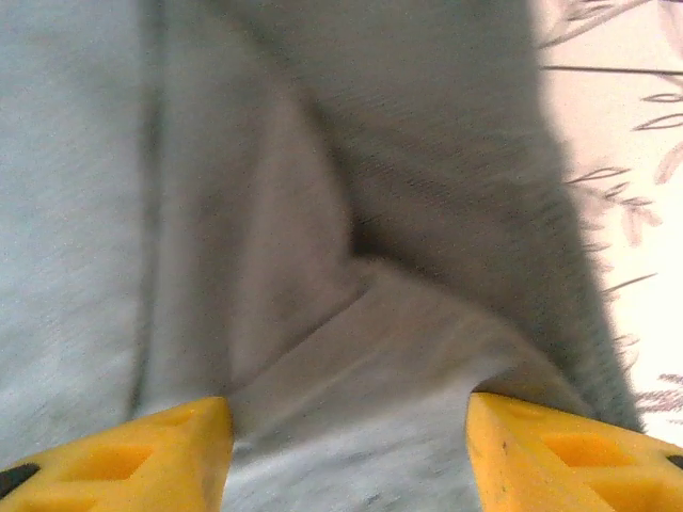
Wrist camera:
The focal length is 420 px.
If you want to line up with the cloth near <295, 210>, is it a left or a right move?
Answer: left
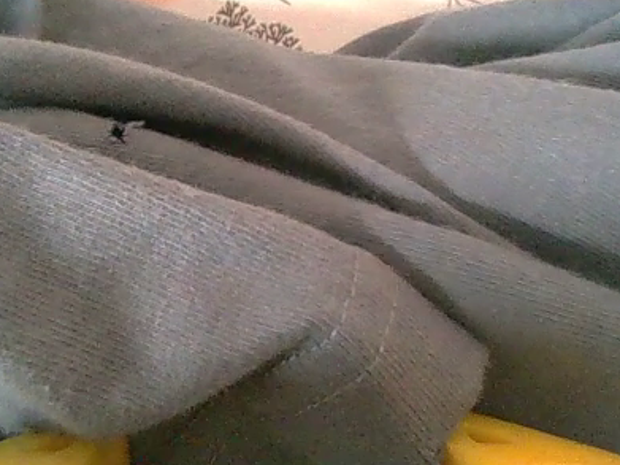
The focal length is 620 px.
If you want to line up with the grey fabric near <495, 208>, is it a left or a right move?
Answer: right
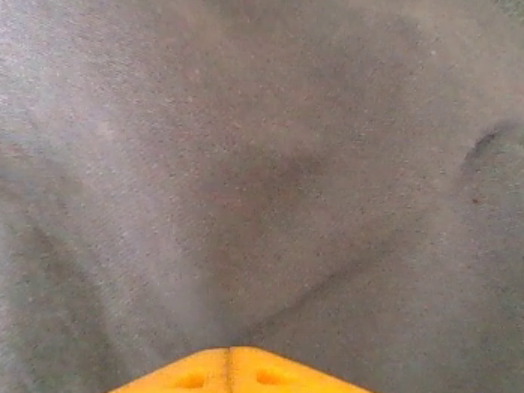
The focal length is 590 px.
If you want to line up with the grey fabric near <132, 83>, is it a left or a right move?
Answer: left
